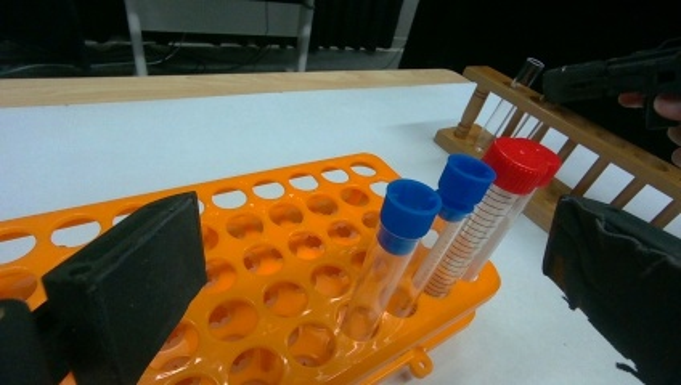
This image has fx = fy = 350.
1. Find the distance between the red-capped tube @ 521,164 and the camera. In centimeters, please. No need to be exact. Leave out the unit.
12
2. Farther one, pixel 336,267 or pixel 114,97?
pixel 114,97
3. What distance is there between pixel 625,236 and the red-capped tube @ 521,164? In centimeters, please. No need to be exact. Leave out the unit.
5
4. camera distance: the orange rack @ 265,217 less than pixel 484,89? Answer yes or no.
yes
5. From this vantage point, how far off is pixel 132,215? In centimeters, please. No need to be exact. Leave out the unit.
7
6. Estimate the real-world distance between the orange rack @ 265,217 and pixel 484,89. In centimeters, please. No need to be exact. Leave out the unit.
26
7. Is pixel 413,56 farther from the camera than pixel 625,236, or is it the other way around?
pixel 413,56
